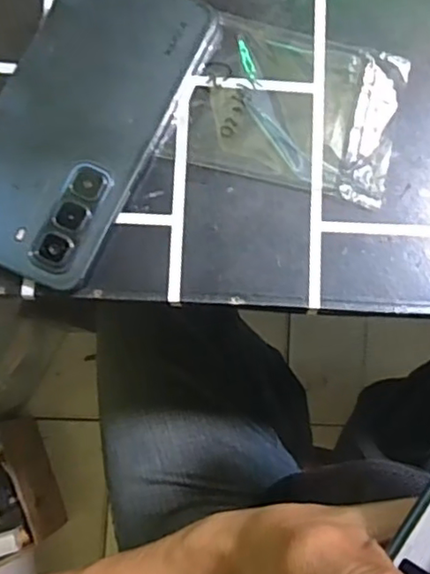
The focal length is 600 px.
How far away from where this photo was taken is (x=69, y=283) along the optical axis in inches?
11.96

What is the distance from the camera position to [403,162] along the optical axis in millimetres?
310

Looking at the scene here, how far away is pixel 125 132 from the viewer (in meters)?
0.313

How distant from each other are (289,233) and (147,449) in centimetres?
29.3

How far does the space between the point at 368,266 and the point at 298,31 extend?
0.133m

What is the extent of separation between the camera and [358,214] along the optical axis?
30.8cm

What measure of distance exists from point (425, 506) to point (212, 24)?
10.25 inches

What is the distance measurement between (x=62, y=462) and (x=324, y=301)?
89.6cm

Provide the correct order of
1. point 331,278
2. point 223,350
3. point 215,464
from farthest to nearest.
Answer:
point 223,350
point 215,464
point 331,278

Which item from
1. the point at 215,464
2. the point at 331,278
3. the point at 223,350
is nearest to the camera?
the point at 331,278

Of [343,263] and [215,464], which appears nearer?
[343,263]

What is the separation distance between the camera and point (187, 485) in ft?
1.686

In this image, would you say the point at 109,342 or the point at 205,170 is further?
the point at 109,342

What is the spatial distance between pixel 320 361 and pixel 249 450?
1.825ft

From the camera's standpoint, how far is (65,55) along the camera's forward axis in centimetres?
31.7

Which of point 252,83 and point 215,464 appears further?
point 215,464

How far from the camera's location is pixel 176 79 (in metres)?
0.319

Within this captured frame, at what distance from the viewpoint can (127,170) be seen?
312 millimetres

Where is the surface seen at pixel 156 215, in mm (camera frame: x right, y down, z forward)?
(-28, -36, 315)

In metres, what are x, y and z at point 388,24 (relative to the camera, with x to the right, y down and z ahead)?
(0.096, -0.144, 0.321)

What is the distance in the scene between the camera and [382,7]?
1.062ft

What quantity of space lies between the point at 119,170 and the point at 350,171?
117 millimetres

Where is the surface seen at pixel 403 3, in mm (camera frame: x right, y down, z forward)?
(105, -158, 324)
